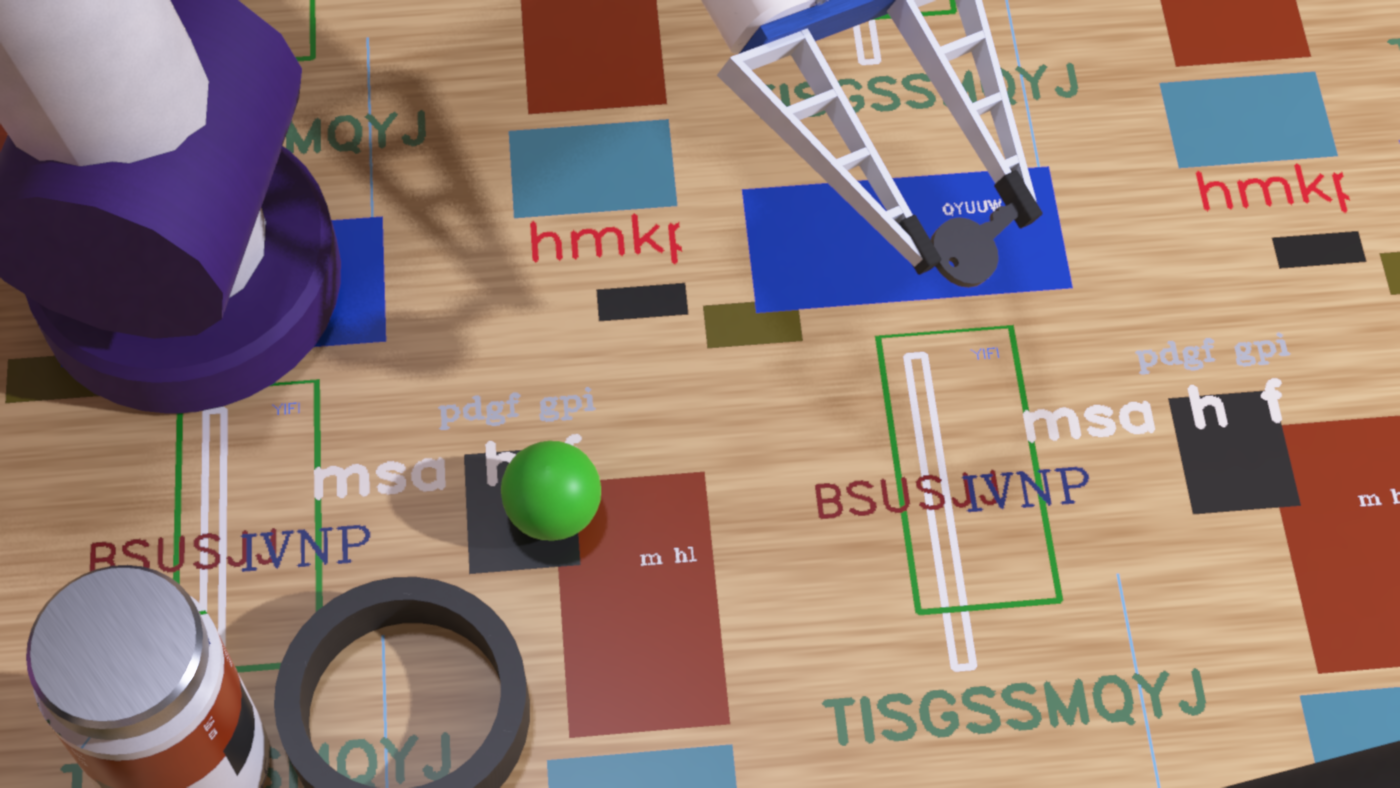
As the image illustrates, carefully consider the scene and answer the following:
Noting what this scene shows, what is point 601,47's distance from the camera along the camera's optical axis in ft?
3.355

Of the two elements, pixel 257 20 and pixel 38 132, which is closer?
pixel 38 132

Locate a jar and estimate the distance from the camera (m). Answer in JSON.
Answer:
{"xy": [143, 685], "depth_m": 0.743}

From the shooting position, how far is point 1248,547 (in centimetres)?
90.5

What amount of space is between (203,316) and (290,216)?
8.5cm

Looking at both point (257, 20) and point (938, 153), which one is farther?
point (938, 153)

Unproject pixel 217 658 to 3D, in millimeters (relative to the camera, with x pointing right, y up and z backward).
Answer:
(-165, -90, -768)

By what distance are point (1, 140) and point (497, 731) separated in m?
0.369

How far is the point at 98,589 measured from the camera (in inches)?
29.89

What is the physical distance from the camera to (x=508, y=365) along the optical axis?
94.4cm

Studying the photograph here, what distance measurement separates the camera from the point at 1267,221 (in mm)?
979

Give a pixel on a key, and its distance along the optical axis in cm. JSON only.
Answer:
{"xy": [970, 247], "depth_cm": 80.7}

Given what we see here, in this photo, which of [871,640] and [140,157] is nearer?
[140,157]

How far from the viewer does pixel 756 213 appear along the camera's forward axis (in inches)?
38.59

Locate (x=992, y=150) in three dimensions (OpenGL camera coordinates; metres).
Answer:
(0.107, 0.089, -0.823)

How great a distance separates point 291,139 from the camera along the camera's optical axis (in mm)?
998

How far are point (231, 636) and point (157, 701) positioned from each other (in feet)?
0.481

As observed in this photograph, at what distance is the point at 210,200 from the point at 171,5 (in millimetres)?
73

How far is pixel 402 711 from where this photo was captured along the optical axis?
87.2 centimetres
